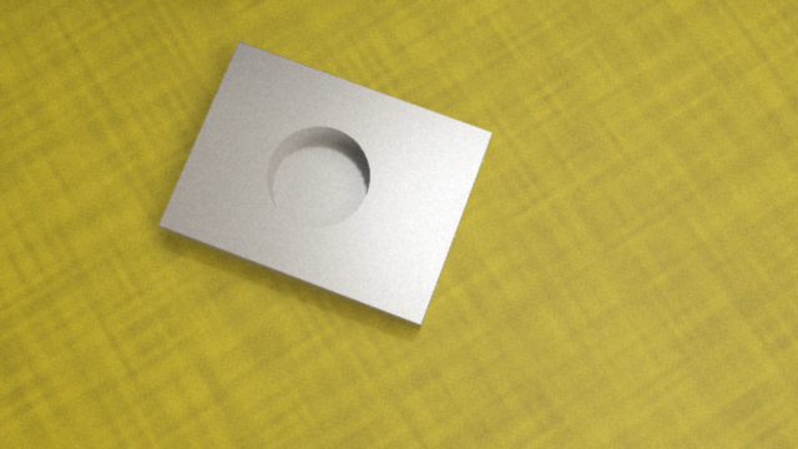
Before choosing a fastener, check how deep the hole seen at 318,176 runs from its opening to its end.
approximately 0.018 meters
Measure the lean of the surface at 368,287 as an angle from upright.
approximately 90 deg
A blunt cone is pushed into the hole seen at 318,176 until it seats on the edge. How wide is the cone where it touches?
approximately 0.037 meters
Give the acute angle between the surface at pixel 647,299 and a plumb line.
approximately 90 deg
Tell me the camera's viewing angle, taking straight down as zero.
approximately 11 deg
